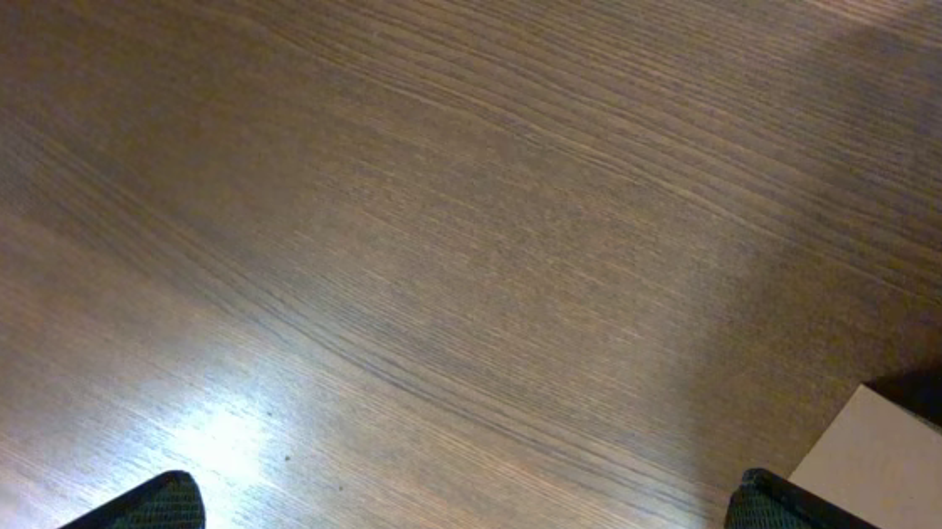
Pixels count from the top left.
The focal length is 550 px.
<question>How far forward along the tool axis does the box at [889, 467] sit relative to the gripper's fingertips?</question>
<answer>10cm</answer>
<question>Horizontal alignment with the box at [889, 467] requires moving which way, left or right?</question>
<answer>Right</answer>
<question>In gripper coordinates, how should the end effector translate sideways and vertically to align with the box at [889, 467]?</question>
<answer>18cm right and 9cm down</answer>
